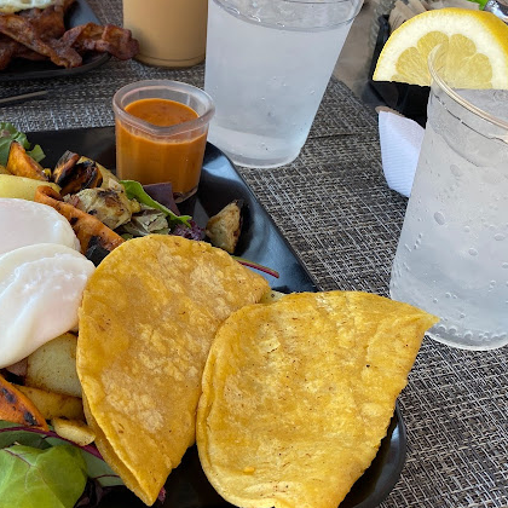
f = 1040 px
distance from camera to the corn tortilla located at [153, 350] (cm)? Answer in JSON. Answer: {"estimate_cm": 47.9}
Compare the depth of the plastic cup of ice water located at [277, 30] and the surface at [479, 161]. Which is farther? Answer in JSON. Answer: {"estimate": "plastic cup of ice water located at [277, 30]"}
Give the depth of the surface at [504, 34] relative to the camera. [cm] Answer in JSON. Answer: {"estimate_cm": 54.1}
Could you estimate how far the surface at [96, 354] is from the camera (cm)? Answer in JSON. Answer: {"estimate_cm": 45.7}
